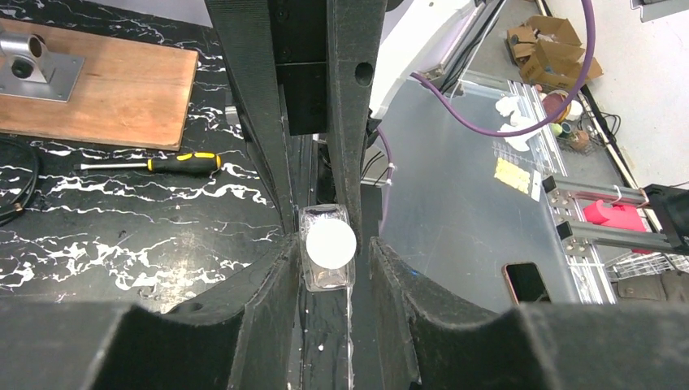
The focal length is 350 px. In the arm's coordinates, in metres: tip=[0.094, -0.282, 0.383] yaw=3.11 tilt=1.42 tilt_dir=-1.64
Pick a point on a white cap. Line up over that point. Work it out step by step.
White cap: at (331, 239)
Spot straight below the gripper: (332, 240)
Gap right in the picture ≈ -0.010 m
Gap up in the picture ≈ -0.016 m
Picture right, in the arm's axes = (cos(yaw), sin(yaw)) = (cos(3.11), sin(3.11)) = (-1.000, 0.032)
Picture up, in the arm's axes = (-sin(yaw), cos(yaw)) = (-0.032, -1.000)
Move = gap right × picture right + gap up × picture up = -0.010 × (-1.000, 0.032) + (-0.016) × (-0.032, -1.000) = (0.011, 0.016) m
Target = tip + move = (0.094, -0.282) + (0.011, 0.016) = (0.105, -0.266) m
Length of the move = √(0.011² + 0.016²) = 0.019 m
Lined up to begin with (within 0.02 m)? 0.019 < 0.02, so yes
